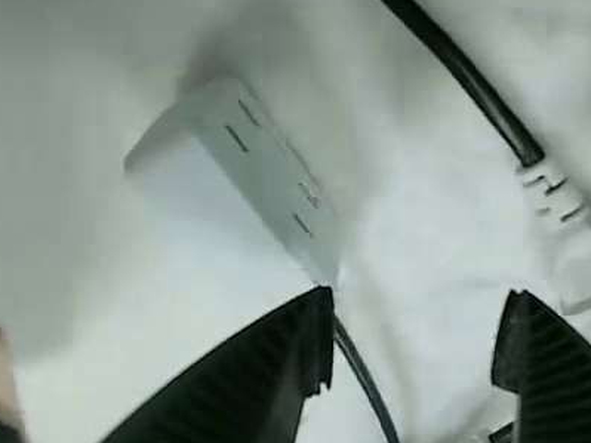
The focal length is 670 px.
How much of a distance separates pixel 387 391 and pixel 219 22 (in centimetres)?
10.2

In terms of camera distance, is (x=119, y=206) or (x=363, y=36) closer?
(x=363, y=36)

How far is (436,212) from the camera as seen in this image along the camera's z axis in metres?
0.150

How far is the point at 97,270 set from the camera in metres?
0.176

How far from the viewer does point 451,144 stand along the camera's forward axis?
142 millimetres

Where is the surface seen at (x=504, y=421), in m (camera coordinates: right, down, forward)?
(0.056, 0.054, 0.175)

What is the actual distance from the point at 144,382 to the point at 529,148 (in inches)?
4.79

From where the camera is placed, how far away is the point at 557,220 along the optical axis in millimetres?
145

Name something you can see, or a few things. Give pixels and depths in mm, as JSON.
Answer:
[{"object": "white outlet block", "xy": [239, 177], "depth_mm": 126}]

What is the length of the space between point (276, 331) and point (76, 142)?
7.1 cm

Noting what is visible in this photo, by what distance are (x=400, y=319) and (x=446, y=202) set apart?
3.5 centimetres

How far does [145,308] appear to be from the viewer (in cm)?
17.8

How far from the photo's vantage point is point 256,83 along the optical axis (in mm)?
144

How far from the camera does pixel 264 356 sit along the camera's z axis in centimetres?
11.3

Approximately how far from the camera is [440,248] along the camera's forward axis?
154mm

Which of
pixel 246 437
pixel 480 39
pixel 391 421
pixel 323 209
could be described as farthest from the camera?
pixel 391 421

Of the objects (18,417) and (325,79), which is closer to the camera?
(325,79)

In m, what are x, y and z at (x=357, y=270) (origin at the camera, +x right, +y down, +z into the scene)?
(0.015, 0.012, 0.161)
